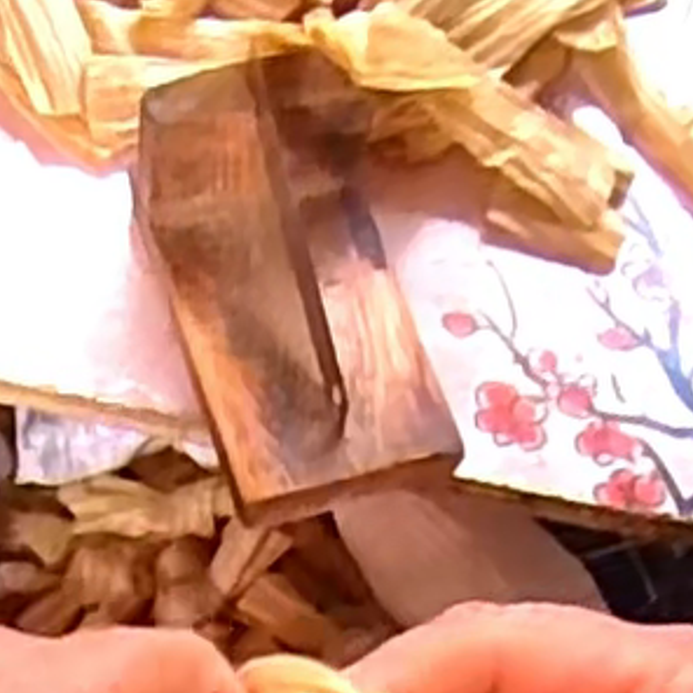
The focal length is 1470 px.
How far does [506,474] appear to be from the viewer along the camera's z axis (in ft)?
1.314

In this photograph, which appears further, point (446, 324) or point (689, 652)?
point (446, 324)

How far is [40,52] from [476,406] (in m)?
0.163

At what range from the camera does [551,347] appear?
0.422m

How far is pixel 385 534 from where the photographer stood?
0.469 m

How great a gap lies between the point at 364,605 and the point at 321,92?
18.1 centimetres

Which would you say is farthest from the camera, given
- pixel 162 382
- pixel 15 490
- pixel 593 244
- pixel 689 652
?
pixel 15 490

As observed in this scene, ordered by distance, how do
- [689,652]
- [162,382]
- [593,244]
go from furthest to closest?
[593,244] → [162,382] → [689,652]

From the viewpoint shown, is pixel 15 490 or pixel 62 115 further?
pixel 15 490

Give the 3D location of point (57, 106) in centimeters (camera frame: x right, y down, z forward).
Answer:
(-8.4, -6.9, 42.7)

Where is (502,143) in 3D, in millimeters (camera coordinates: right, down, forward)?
(45, -59, 435)

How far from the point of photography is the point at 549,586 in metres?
0.463

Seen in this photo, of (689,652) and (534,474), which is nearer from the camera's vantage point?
(689,652)

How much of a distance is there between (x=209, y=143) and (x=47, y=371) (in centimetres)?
7.5

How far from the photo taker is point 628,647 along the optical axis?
243 millimetres

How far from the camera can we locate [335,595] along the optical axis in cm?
48.7

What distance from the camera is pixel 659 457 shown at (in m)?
0.408

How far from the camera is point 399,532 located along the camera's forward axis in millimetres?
466

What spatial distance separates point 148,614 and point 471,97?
0.629ft

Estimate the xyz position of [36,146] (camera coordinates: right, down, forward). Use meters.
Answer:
(-0.091, -0.058, 0.430)

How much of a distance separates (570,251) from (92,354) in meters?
0.143

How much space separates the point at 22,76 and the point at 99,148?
0.101 ft

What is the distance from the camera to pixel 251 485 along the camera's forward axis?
1.212 ft
